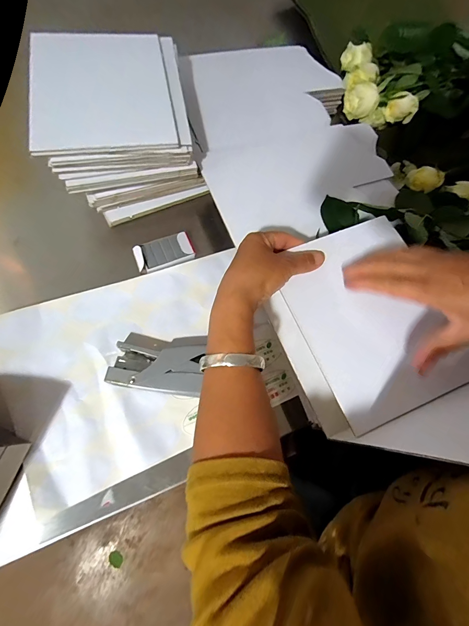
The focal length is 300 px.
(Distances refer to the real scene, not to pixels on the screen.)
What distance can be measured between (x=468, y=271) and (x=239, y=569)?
264 mm

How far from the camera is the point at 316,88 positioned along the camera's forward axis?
1.644 ft

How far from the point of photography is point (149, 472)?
33.2 cm

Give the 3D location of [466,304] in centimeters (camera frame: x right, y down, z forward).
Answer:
(18.5, -0.7, 24.1)

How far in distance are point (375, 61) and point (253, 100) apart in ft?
0.77

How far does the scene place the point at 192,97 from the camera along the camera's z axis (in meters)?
0.45

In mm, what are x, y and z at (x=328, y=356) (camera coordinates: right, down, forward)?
(94, 44, 302)

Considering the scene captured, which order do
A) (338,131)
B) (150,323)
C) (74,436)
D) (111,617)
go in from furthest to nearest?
(111,617), (338,131), (150,323), (74,436)

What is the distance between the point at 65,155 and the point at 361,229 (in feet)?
1.12

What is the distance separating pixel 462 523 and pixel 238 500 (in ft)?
0.38

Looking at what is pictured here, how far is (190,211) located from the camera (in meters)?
0.50

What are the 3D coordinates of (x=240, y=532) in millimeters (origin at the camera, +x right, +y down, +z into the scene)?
(3, 127, 174)

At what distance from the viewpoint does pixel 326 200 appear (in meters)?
0.43

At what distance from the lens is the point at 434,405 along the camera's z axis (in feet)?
0.93

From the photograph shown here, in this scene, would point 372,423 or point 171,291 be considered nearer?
point 372,423

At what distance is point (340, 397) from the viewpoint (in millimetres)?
285

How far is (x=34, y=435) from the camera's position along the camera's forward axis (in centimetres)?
32.7

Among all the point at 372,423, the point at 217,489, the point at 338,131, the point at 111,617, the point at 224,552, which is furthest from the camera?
the point at 111,617

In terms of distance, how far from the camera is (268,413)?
0.767 feet

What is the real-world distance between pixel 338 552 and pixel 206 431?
0.627 ft

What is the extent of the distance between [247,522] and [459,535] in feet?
0.35

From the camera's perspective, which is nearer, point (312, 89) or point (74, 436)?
point (74, 436)

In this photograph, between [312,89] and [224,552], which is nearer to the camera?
[224,552]
